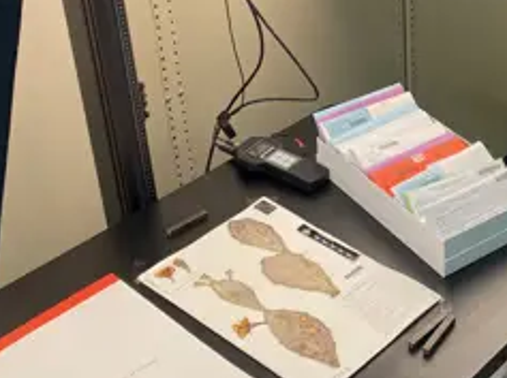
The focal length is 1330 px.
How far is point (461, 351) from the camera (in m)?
2.106
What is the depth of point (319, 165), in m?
2.470
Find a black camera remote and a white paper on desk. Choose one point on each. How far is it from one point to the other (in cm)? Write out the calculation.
Black camera remote: pixel (281, 165), depth ≈ 246.8 cm
White paper on desk: pixel (292, 295), depth ≈ 219.6 cm
Offset in the image plane ≈ 19.7 cm
Depth offset = 246.8 − 219.6 = 27.2 cm
Straight-line distance = √(offset in the image plane² + depth offset²) = √(19.7² + 27.2²) = 33.6 cm
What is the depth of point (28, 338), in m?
2.109
